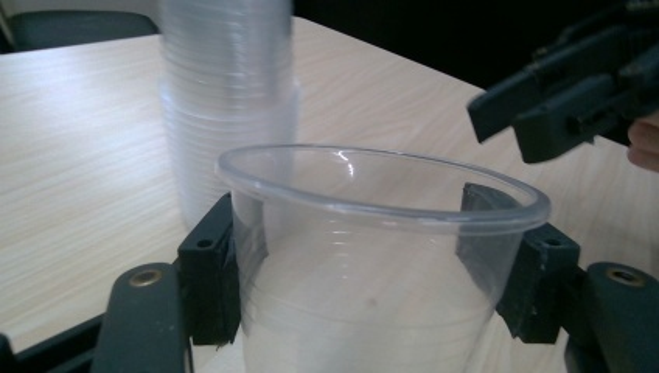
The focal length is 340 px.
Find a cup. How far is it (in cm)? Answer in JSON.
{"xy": [372, 291], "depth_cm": 5.9}
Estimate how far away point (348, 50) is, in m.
0.524
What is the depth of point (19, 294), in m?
0.169
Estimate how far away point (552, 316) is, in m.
0.073
